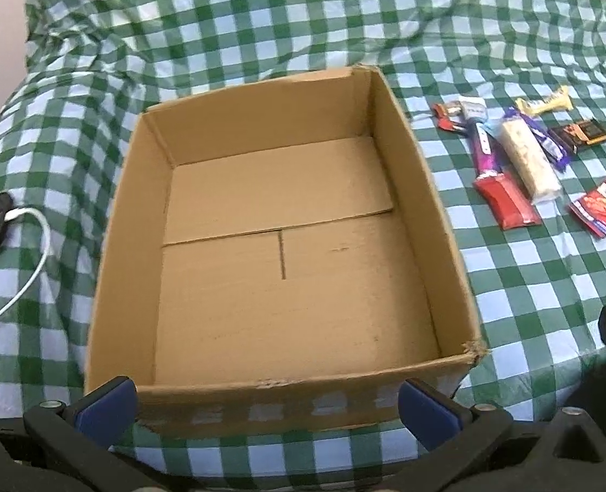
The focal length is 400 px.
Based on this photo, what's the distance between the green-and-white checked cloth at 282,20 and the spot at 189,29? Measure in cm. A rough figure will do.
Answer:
15 centimetres
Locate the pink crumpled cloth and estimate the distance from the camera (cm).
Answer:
I'd need a view that shows the pink crumpled cloth, and this one doesn't.
